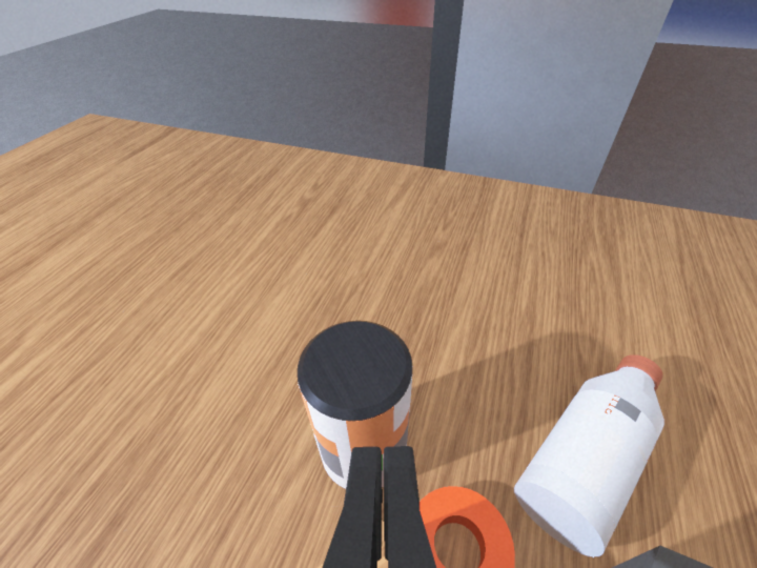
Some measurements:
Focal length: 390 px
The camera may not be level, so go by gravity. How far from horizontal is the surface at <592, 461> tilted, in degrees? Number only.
2

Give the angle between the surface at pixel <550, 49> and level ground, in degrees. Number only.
90

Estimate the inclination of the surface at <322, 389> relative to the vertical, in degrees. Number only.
90

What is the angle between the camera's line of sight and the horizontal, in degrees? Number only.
45

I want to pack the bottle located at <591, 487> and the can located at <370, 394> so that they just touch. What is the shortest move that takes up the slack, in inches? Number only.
3.0

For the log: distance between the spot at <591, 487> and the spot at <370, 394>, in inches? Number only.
5.8

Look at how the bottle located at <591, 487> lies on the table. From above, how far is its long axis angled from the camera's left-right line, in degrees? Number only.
46

